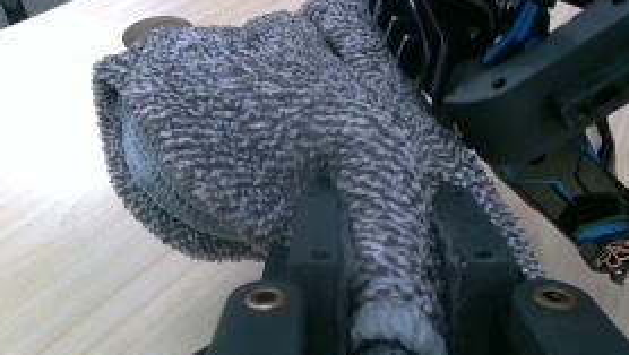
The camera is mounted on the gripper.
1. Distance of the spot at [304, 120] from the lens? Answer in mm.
approx. 89 mm
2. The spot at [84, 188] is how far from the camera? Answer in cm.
approx. 25.6 cm
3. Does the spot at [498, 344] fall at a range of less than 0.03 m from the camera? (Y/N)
N
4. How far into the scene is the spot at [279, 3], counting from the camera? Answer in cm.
approx. 38.6 cm
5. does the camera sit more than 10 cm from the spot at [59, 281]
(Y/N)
Y
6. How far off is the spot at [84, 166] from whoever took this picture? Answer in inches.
approx. 10.5 in
